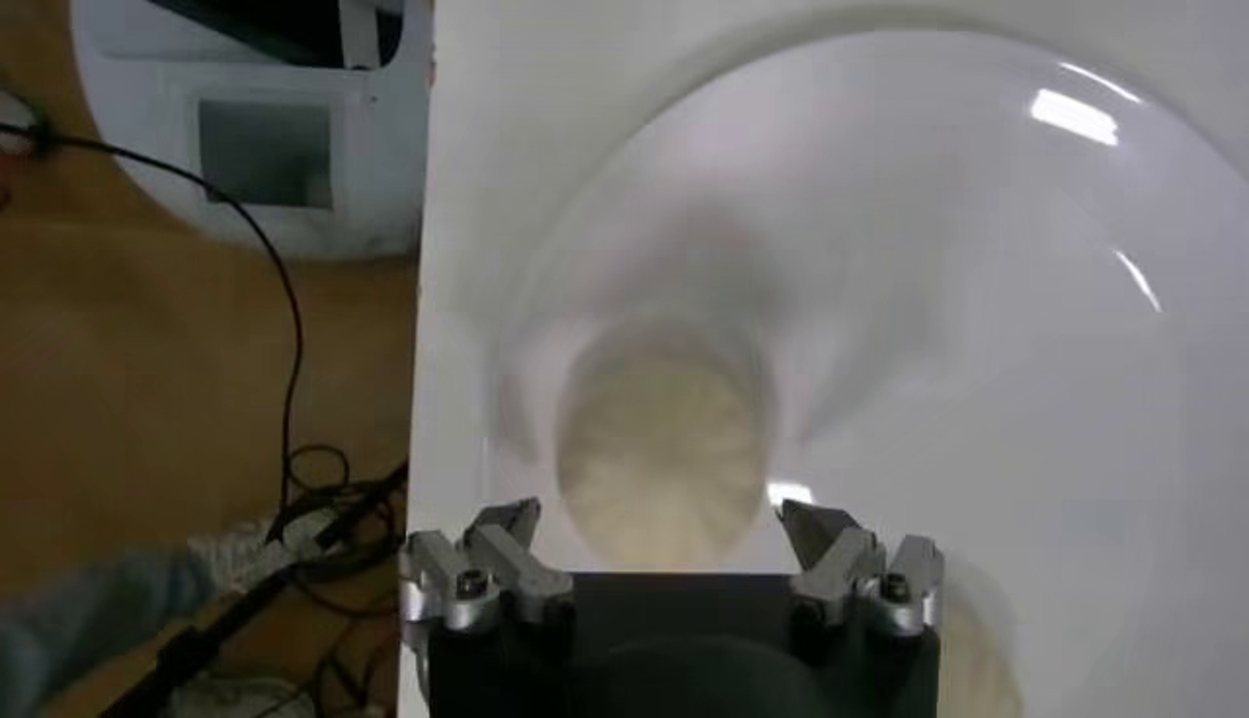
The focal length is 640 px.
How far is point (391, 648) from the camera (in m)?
1.082
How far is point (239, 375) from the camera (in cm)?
106.0
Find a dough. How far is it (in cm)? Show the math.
Pixel: (660, 445)
Edge pixels: (559, 465), (762, 465)
Span in the image = 762 - 559 = 203 px
True span ≈ 7.4 cm
Depth = focal length * true span / span in the image = 640 * 7.4 / 203 = 23.3 cm
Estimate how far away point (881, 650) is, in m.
0.143
